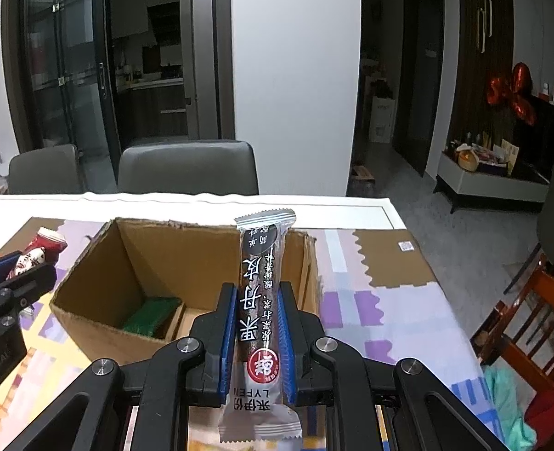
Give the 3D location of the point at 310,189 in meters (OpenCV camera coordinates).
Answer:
(0.183, -0.191, 1.518)

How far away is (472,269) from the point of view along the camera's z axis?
1495mm

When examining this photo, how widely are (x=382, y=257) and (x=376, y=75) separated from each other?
11.545 ft

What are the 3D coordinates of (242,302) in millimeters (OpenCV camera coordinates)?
(-13, 30, 109)

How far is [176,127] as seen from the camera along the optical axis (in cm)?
318.2

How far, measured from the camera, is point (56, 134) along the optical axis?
1406mm

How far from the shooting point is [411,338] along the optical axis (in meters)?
0.34

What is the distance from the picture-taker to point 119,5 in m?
2.31

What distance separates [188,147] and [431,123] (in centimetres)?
252.9

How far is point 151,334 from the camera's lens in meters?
0.31

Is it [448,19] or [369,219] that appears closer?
[369,219]

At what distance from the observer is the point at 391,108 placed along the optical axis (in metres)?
3.06

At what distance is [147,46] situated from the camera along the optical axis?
2.90m

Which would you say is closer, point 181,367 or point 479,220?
point 181,367

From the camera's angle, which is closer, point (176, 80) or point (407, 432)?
point (407, 432)

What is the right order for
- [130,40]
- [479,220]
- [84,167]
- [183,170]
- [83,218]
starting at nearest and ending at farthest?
1. [83,218]
2. [183,170]
3. [84,167]
4. [479,220]
5. [130,40]

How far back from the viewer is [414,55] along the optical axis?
253.4 cm

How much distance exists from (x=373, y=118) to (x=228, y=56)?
253.2 centimetres

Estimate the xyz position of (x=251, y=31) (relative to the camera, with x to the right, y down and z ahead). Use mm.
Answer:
(-99, -862, 1052)

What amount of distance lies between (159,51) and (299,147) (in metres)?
2.94

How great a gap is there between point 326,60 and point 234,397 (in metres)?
1.35

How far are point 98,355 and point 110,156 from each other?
1610mm

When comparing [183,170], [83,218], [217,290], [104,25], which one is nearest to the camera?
[217,290]
